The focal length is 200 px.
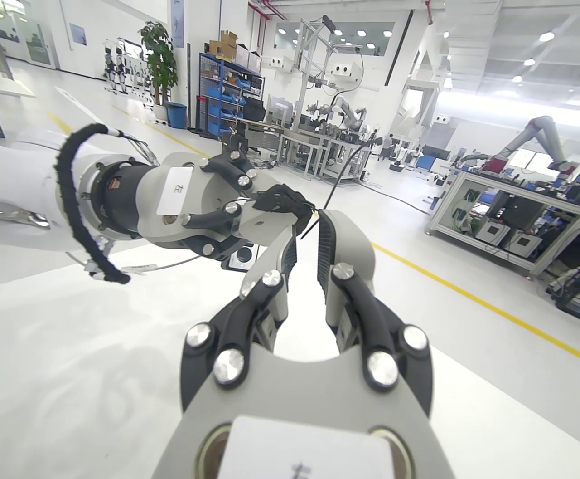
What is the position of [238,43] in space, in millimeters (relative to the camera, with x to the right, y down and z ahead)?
(-1431, -3713, 4165)

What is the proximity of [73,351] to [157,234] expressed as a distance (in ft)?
0.883

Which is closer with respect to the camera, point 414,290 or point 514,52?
point 414,290

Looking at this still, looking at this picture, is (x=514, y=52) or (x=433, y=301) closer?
(x=433, y=301)

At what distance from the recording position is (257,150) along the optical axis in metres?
4.201

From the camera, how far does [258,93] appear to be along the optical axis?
462.9cm

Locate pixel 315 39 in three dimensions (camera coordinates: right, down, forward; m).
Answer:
(0.133, -3.171, 3.476)

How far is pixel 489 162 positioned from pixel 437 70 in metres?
4.272

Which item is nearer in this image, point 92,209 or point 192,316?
point 92,209

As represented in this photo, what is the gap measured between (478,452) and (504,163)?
3.330 m

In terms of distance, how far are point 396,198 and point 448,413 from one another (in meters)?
4.388

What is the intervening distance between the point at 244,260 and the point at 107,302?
0.867ft

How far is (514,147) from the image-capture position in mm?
2498

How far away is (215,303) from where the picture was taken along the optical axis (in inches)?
14.41

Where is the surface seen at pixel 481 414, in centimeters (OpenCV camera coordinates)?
(27.6, 30.2, 31.8)

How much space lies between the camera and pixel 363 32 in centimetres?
511.9

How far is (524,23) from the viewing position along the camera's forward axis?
352.9 centimetres

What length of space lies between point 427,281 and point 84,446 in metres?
2.159

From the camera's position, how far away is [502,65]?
4.662 metres

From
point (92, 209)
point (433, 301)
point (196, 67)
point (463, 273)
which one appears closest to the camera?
point (92, 209)

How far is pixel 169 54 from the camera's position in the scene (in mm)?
4109

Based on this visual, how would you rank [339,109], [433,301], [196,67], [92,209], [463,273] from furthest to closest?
1. [196,67]
2. [339,109]
3. [463,273]
4. [433,301]
5. [92,209]

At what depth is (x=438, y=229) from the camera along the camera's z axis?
2.805 m
